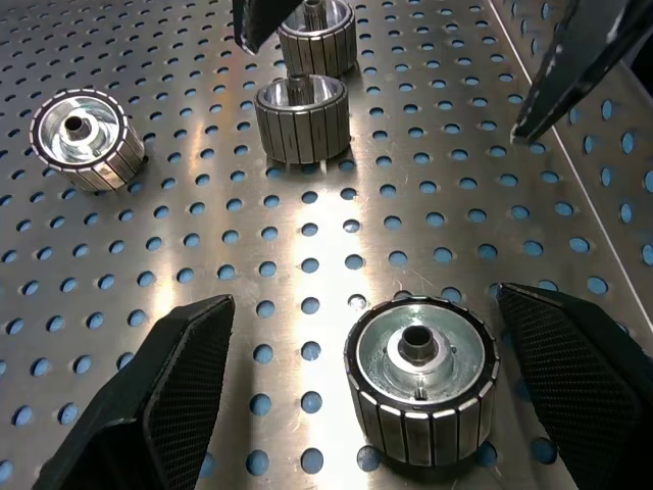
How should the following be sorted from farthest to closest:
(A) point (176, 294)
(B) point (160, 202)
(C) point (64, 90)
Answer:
(C) point (64, 90) > (B) point (160, 202) > (A) point (176, 294)

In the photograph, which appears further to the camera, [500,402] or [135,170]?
[135,170]

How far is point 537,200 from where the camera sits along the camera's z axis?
13.4cm

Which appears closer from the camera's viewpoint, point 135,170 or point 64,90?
point 135,170

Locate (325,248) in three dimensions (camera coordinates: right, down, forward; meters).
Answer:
(-0.001, 0.000, 0.133)

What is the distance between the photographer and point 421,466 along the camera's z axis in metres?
0.095

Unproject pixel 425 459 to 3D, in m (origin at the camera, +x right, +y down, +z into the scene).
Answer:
(0.021, 0.045, 0.086)

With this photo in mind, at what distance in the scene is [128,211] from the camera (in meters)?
0.154

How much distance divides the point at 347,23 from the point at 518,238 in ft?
0.376

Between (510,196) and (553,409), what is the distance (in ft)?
0.247

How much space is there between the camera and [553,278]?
11.8 cm

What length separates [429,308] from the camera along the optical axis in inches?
3.84

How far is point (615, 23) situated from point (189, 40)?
0.210 m

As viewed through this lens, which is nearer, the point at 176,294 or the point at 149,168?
the point at 176,294

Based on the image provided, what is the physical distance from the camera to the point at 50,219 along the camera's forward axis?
0.154m

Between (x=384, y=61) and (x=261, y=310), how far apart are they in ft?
0.436

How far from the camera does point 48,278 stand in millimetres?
138

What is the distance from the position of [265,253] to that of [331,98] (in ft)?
0.194

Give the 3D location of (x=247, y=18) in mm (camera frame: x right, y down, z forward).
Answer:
(-19, -54, 94)

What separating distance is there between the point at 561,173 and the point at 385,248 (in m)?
0.068

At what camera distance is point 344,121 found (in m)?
0.149

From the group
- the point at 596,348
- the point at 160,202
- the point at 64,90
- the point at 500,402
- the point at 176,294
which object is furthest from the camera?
the point at 64,90

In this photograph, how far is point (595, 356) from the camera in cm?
6.9
